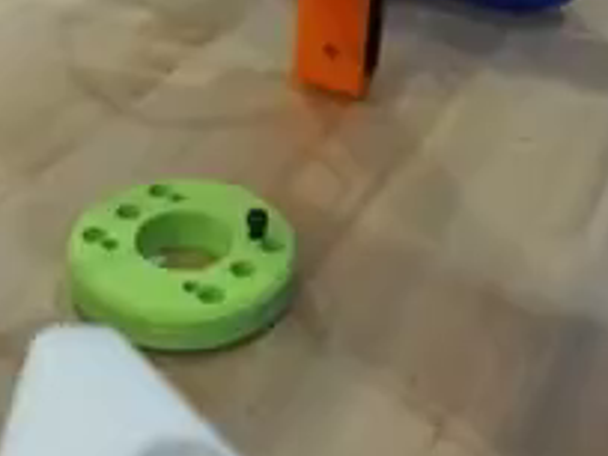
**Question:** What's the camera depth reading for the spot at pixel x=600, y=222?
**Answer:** The spot at pixel x=600, y=222 sits about 48.2 cm away.

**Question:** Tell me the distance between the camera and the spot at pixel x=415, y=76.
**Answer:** Close to 57.9 cm.

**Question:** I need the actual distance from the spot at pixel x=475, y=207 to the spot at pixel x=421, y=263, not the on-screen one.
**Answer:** That's roughly 5.1 cm.

